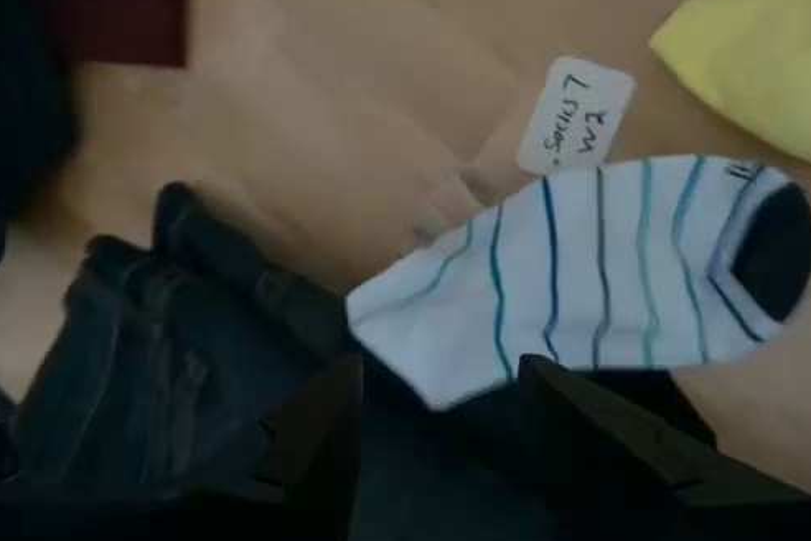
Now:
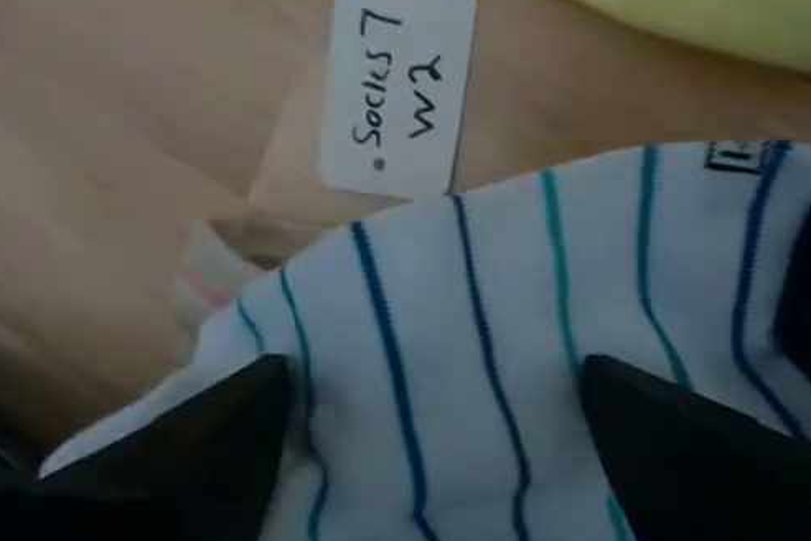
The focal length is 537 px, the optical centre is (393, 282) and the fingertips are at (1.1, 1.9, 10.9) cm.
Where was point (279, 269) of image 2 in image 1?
[498, 206]
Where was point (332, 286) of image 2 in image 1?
[524, 215]
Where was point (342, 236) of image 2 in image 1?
[535, 187]
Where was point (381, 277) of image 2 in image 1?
[554, 211]
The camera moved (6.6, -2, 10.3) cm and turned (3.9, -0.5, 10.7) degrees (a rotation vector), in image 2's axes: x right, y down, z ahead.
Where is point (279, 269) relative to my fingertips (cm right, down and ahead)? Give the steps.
Match in image 1: (498, 206)
Lens distortion: small
With the camera's turn undone = (498, 206) rotated by (-3.9, 0.5, -10.7) degrees = (489, 224)
Parallax in x = 489 − 279 = 210 px
Pixels from centre = 489 − 393 = 96 px
Depth = (focal length × move right − pixels from centre × move ahead) ÷ parallax = (537 × 6.6 − 96 × 10.3) ÷ 210 = (3544.2 − 988.8) ÷ 210 = 2555.4 ÷ 210 = 12.2 cm
Right of the camera = (x − centre x) × depth ÷ focal length = (279 − 393) × 12.2 ÷ 537 = -2.6 cm
Down from the camera = (y − centre y) × depth ÷ focal length = (269 − 282) × 12.2 ÷ 537 = -0.3 cm
From the fingertips = (right, down, depth) − fingertips = (-2.6, -0.3, 12.2) − (1.1, 1.9, 10.9) = (-3.7, -2.2, 1.3) cm
Between the fingers? no
